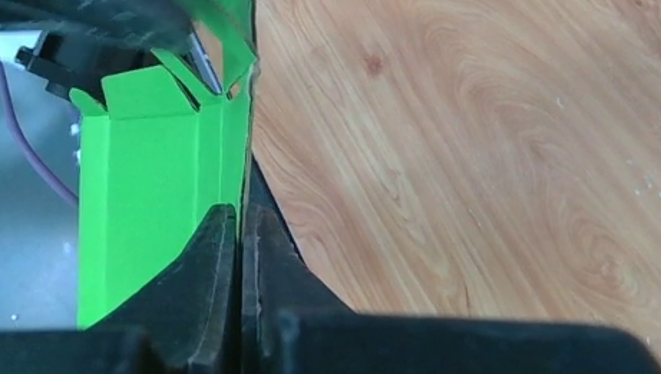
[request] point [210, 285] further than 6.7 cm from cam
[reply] Yes
